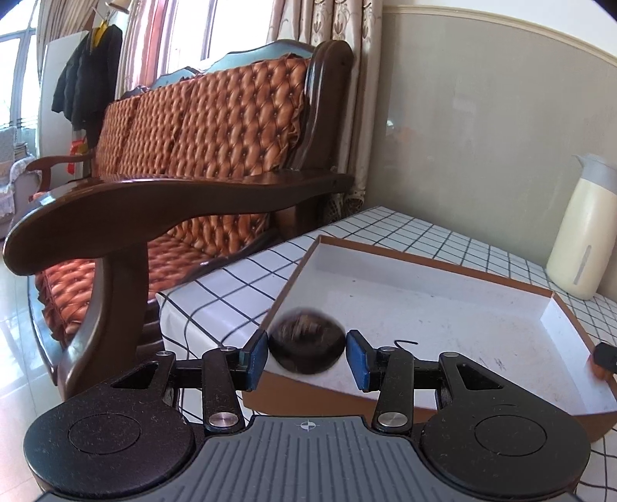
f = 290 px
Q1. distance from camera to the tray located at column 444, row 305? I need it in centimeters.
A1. 31.3 centimeters

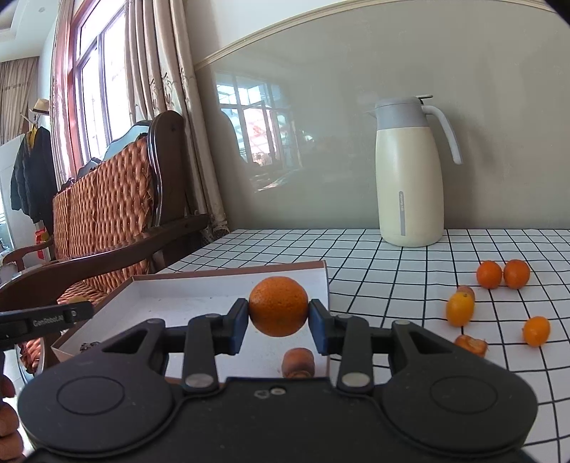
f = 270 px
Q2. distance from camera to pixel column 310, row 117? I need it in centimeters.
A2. 60.7 centimeters

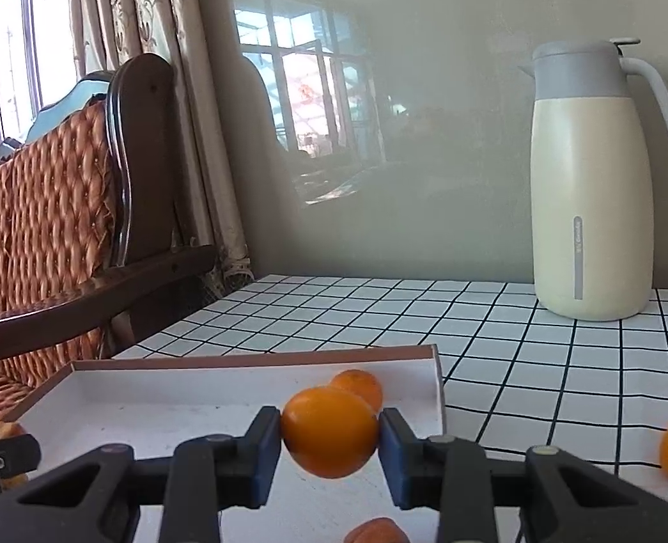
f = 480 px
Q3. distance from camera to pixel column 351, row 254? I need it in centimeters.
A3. 72.9 centimeters

